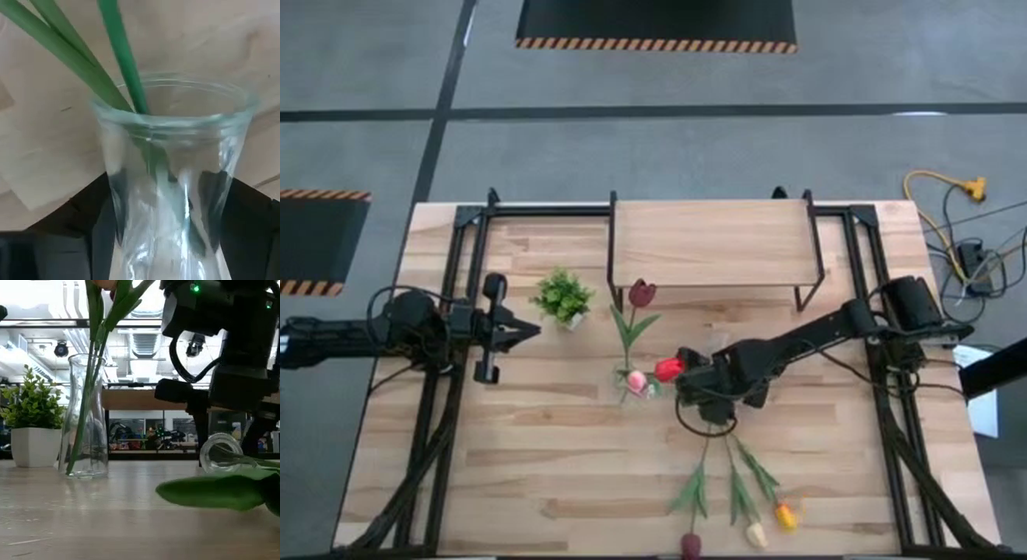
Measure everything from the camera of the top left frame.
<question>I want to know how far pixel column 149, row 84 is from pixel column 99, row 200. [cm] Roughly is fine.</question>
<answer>4 cm</answer>
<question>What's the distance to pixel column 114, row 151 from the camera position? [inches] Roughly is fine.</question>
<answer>Roughly 4 in from the viewpoint.</answer>
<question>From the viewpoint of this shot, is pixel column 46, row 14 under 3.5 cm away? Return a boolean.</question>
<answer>False</answer>
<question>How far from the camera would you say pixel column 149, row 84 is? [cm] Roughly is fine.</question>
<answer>Estimated at 9 cm.</answer>
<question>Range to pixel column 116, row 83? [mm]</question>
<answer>It's about 89 mm away.</answer>
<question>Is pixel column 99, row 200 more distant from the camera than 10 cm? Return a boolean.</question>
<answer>False</answer>
